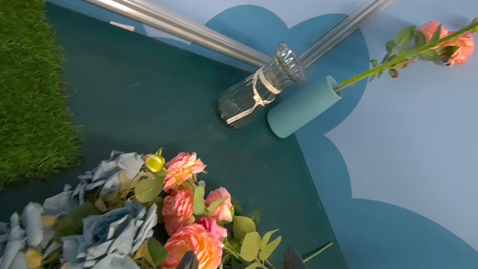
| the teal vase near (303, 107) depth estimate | 62.9 cm |
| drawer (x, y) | can't see any drawer |
